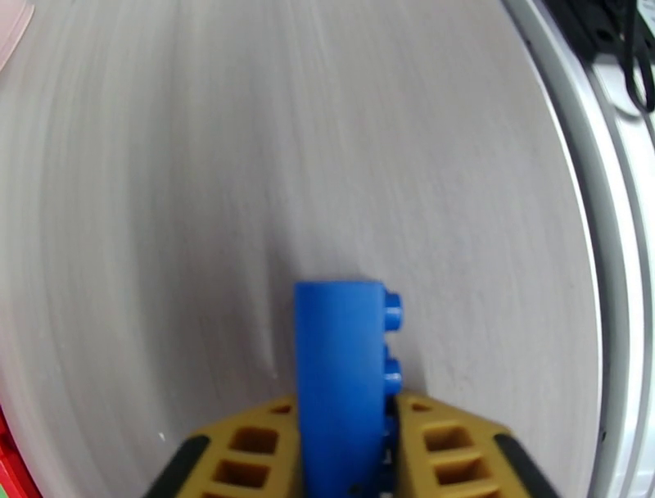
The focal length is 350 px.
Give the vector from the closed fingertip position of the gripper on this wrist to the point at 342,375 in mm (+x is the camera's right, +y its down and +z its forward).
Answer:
(-3, -21, -24)

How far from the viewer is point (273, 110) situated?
10.7 cm

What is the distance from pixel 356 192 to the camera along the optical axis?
0.103m

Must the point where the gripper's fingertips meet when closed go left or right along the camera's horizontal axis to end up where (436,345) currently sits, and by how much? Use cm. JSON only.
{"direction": "right", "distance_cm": 2.6}

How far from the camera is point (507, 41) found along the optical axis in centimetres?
10.1

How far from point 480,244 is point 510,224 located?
12 mm

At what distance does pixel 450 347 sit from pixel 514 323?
2.2 centimetres

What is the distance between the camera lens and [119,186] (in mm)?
111

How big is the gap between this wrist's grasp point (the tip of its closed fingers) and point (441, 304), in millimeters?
40

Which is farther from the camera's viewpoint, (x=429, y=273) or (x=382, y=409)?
(x=429, y=273)

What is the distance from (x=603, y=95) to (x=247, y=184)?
0.143 m

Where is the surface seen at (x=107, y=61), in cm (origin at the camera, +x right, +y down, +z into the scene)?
(-11.6, -8.7, 11.7)

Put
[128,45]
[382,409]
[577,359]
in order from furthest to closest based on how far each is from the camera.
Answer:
[128,45] → [577,359] → [382,409]

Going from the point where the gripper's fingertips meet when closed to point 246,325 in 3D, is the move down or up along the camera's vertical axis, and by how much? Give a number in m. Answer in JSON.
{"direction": "up", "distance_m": 0.021}

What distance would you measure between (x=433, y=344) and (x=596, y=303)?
2.46 inches

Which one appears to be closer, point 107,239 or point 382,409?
point 382,409

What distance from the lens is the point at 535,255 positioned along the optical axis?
9.7 cm

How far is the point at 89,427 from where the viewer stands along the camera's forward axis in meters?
0.107

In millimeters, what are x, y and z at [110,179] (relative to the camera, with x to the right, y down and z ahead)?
(-94, -24, 111)

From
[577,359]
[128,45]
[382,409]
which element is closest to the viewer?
[382,409]

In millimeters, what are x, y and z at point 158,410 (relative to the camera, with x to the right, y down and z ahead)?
(-72, 67, 104)

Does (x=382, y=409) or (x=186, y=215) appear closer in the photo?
(x=382, y=409)

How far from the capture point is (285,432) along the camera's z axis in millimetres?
66

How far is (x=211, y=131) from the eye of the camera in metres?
0.108

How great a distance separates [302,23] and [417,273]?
0.098 m

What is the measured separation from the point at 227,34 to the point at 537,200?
12.9cm

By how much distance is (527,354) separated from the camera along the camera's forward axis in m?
0.095
